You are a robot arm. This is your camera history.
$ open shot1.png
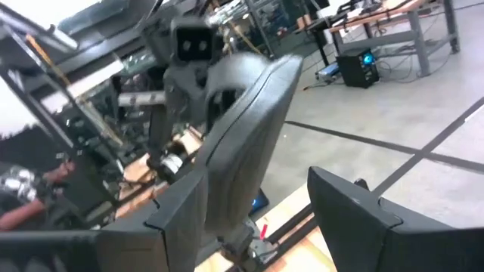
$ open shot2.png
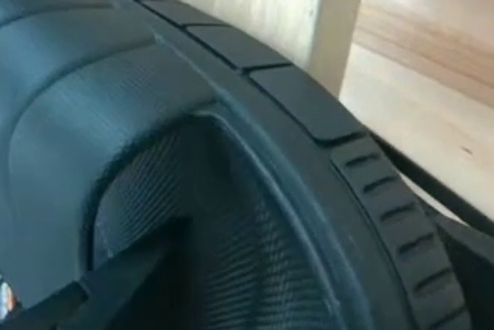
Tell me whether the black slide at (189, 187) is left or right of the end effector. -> Left.
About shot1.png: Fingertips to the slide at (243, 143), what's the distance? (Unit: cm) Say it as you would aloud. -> Three centimetres.
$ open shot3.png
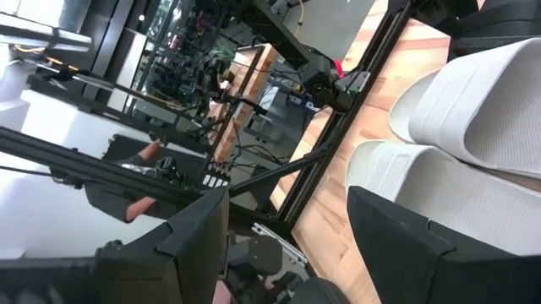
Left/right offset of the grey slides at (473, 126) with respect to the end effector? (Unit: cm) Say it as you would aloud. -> Fifteen centimetres to the right.
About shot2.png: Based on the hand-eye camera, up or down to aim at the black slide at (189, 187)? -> Up.
